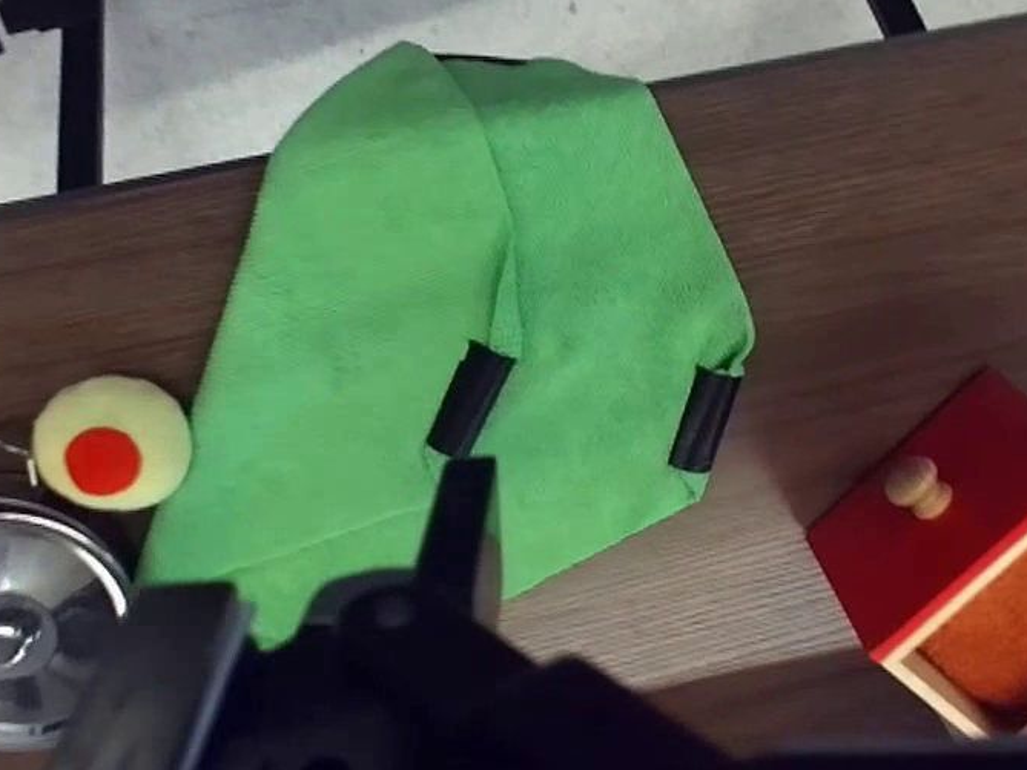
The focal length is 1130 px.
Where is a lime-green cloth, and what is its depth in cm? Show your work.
Pixel: (418, 293)
Edge pixels: (229, 292), (676, 437)
Size in the image = sqrt((676 - 229)^2 + (437 - 292)^2) = 470 px
True size: about 19.2 cm
Distance = focal length * true size / size in the image = 1130 * 19.2 / 470 = 46.2 cm
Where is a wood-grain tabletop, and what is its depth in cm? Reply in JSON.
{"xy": [1020, 167], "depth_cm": 46.3}
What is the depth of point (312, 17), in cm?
105.5
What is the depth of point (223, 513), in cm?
46.9
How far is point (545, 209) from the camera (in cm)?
44.4
